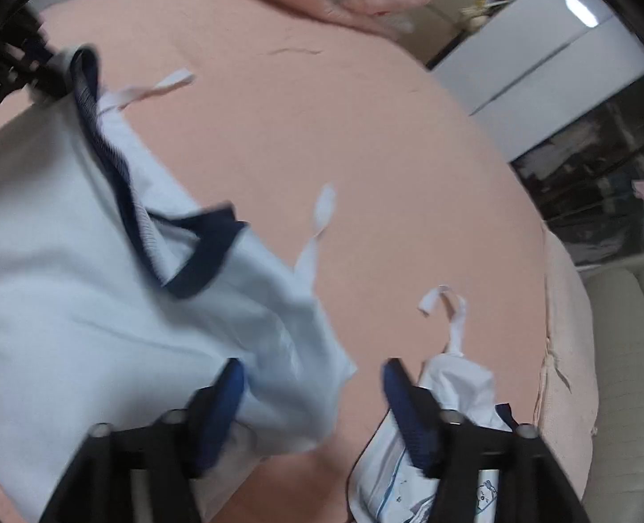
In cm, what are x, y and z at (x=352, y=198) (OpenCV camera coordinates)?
(2.9, -5.9, 25.4)

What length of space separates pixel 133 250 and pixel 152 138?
0.104 metres

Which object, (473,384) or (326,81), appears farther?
(326,81)

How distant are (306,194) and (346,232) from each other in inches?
1.82

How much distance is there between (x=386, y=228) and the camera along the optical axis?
10.28 inches

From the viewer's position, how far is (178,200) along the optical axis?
164mm

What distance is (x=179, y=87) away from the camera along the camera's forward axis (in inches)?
8.39

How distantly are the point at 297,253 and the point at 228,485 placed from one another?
0.536 ft

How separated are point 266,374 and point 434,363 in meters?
0.143

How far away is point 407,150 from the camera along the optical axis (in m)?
0.359

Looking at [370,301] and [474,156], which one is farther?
[474,156]

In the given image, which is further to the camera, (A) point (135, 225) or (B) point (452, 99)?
(B) point (452, 99)

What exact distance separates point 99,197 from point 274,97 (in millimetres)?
216

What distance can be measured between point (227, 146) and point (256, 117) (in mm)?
58

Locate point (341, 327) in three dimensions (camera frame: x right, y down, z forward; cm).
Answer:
(1.4, 4.7, 19.3)

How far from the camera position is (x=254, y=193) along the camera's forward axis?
202mm

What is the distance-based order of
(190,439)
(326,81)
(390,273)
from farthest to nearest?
(326,81), (390,273), (190,439)

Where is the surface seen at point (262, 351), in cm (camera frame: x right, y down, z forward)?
(-3.4, 5.0, 14.6)

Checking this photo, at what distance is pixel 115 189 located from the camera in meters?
0.142

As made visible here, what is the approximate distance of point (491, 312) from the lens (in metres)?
0.311

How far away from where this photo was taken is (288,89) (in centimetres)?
28.9

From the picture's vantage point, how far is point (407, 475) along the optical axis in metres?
0.133

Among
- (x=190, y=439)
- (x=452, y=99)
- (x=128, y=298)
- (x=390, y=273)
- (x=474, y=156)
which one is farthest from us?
(x=452, y=99)
